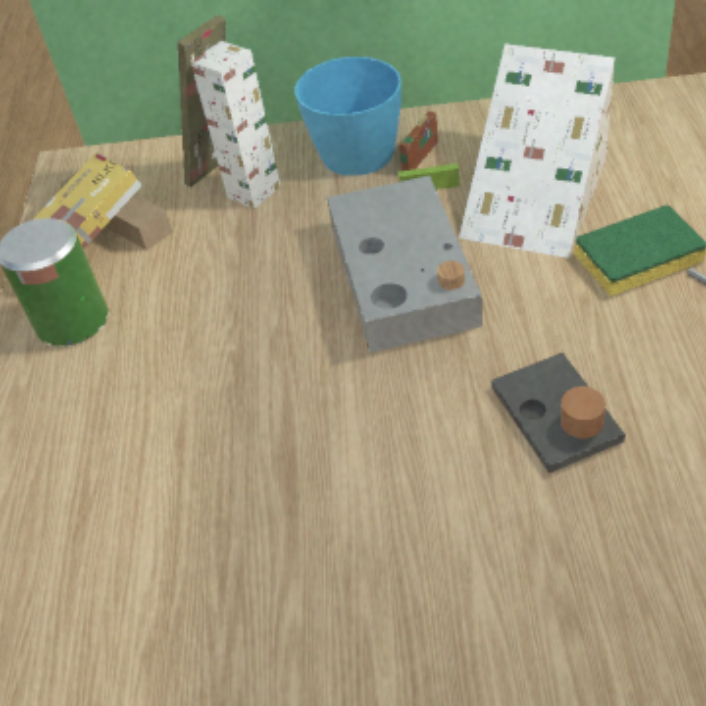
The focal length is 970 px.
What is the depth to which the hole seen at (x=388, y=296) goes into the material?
About 18 mm.
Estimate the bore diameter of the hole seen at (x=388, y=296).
About 35 mm.
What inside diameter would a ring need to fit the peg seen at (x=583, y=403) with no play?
About 37 mm.
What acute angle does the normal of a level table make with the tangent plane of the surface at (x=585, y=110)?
About 53°.
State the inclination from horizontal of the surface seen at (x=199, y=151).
About 73°.
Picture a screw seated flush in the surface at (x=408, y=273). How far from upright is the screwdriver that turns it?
About 0°.
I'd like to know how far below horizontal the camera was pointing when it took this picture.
About 47°.
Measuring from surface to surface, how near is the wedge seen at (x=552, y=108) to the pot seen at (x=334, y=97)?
About 105 mm.
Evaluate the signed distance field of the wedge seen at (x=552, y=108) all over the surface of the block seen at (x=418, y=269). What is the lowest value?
About 14 mm.
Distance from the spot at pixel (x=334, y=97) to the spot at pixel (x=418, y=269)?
About 318 mm.
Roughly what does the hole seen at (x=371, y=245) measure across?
About 26 mm.
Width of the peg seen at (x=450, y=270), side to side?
About 26 mm.
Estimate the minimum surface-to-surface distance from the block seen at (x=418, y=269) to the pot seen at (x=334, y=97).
About 71 mm.
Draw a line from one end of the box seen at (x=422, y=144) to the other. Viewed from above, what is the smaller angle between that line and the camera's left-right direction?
About 60°.
